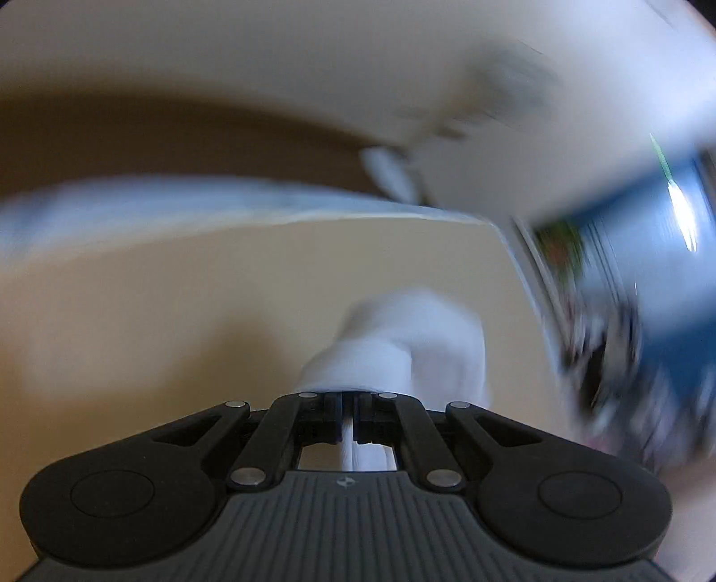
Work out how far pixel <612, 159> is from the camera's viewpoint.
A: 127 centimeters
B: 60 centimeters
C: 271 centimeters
A
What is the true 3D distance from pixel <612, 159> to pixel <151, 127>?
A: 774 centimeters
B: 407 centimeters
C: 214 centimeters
C
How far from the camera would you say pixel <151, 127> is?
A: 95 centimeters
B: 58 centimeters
A
